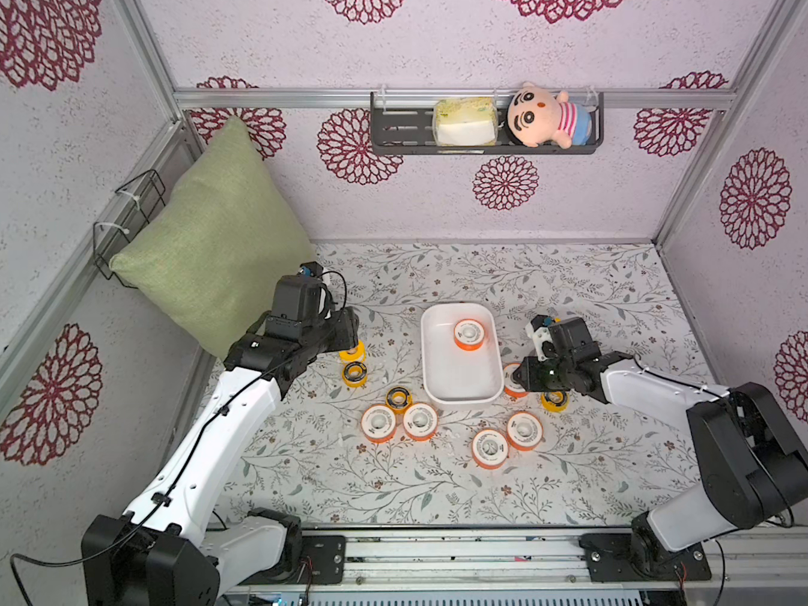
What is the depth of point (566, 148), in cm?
89.8
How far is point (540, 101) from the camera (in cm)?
86.5
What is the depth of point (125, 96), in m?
0.828
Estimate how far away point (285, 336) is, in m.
0.598
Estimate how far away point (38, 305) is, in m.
0.638
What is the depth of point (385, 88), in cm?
93.1
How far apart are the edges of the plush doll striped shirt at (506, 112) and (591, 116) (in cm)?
17.2
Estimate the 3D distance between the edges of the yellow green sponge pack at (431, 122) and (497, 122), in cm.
13.6
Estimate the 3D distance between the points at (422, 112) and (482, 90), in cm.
13.5
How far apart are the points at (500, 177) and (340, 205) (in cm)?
42.8
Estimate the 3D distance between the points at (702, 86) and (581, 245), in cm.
45.3
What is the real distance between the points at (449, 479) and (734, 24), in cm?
103.6
